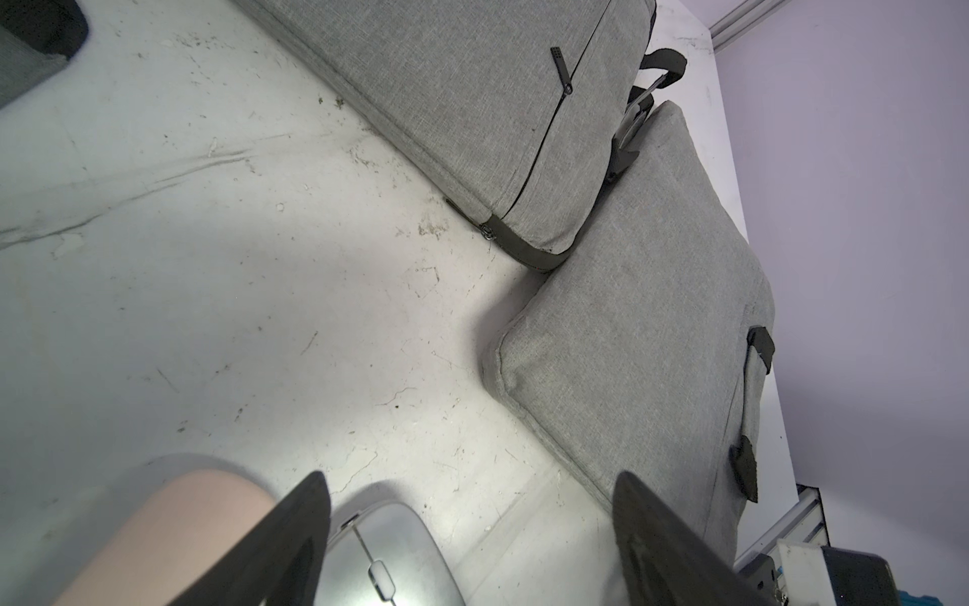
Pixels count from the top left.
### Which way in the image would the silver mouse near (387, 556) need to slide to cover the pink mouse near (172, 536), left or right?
left

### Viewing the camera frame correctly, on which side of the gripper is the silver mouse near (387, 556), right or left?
left

